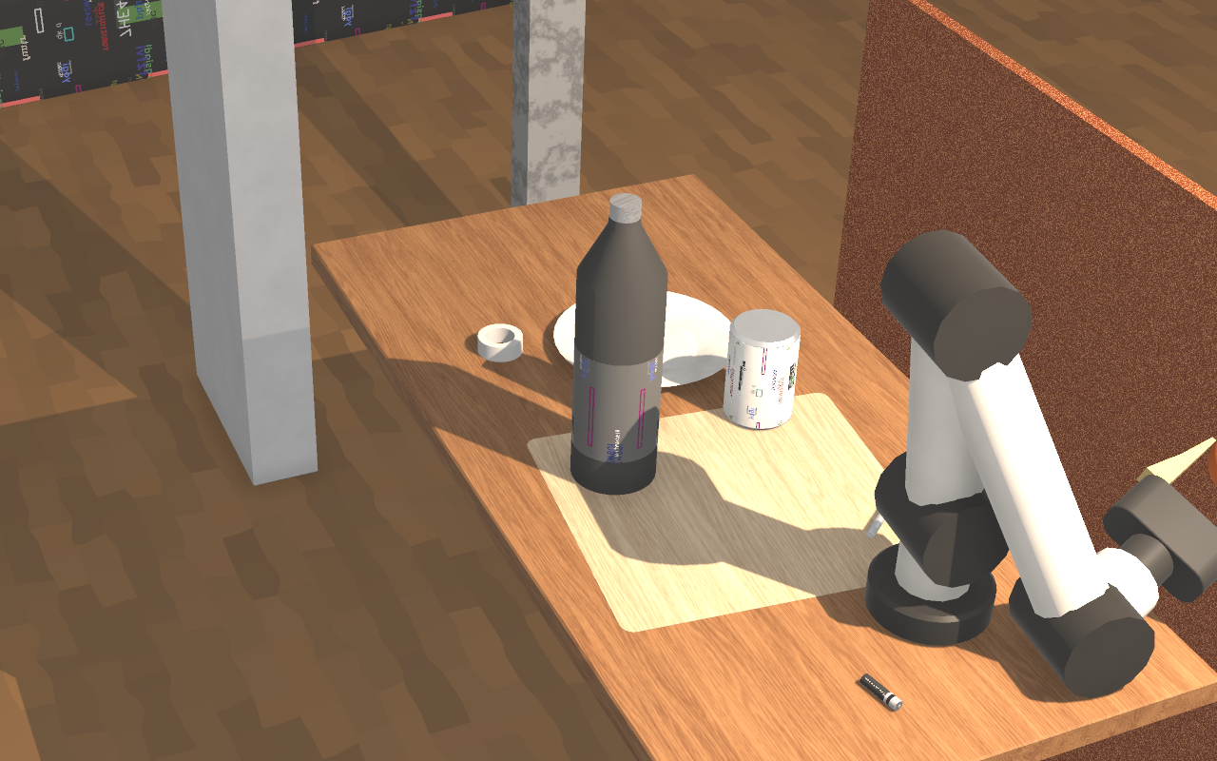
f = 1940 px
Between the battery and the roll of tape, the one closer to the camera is the battery.
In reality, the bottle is 0.09 meters wide.
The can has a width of 0.07 meters.
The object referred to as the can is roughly 0.13 meters long.
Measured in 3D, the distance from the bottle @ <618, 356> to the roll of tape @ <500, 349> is 0.31 meters.
